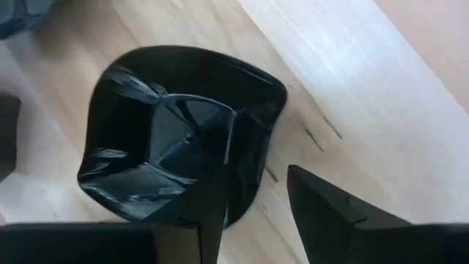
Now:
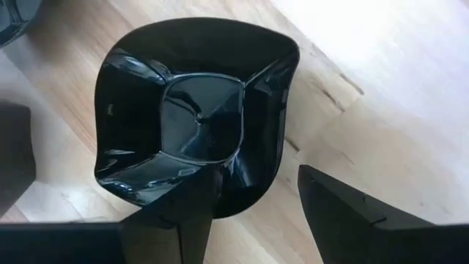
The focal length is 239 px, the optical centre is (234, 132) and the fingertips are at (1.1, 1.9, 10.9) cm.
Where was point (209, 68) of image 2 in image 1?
[203, 93]
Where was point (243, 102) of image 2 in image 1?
[231, 129]
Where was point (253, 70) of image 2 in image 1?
[244, 104]
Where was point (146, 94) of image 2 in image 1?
[139, 109]
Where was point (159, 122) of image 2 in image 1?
[149, 135]
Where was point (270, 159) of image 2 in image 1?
[250, 184]
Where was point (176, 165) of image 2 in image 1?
[159, 180]
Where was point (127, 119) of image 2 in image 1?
[117, 128]
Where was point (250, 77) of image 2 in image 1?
[241, 108]
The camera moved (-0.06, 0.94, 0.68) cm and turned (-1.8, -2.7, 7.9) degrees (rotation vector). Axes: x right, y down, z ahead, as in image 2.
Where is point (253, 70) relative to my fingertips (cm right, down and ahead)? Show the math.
In image 1: (244, 104)
Lens distortion: small
With the camera's turn undone = (244, 104) rotated by (1.8, 2.7, -7.9) degrees = (251, 94)
Shift in y = 94 - 70 = 24 px
Pixels from centre = 94 - 132 = -38 px
Depth = (focal length * move down - pixels from centre * move ahead) / shift = (239 * 0.94 - (-38) * 0.68) / 24 = (224.66 - (-25.84)) / 24 = 250.5 / 24 = 10.4 cm
Right of the camera = (x - centre x) * depth / focal length = (253 - 234) * 10.4 / 239 = 0.8 cm
Down from the camera = (y - centre y) * depth / focal length = (70 - 132) * 10.4 / 239 = -2.7 cm
Offset = (right, down, depth) - fingertips = (0.8, -2.7, 10.4) - (1.1, 1.9, 10.9) = (-0.3, -4.6, -0.5) cm
If I closed now, would that point be between the fingertips? no
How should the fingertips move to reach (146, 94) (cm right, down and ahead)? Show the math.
In image 1: (139, 109)
Lens distortion: small
With the camera's turn undone = (139, 109) rotated by (1.8, 2.7, -7.9) degrees = (149, 114)
Shift in y = 114 - 94 = 20 px
Pixels from centre = 114 - 132 = -18 px
Depth = (focal length * move down - pixels from centre * move ahead) / shift = (239 * 0.94 - (-18) * 0.68) / 20 = (224.66 - (-12.24)) / 20 = 236.9 / 20 = 11.8 cm
Right of the camera = (x - centre x) * depth / focal length = (146 - 234) * 11.8 / 239 = -4.3 cm
Down from the camera = (y - centre y) * depth / focal length = (94 - 132) * 11.8 / 239 = -1.9 cm
Offset = (right, down, depth) - fingertips = (-4.3, -1.9, 11.8) - (1.1, 1.9, 10.9) = (-5.4, -3.8, 0.9) cm
If I closed now, would that point be between the fingertips? no
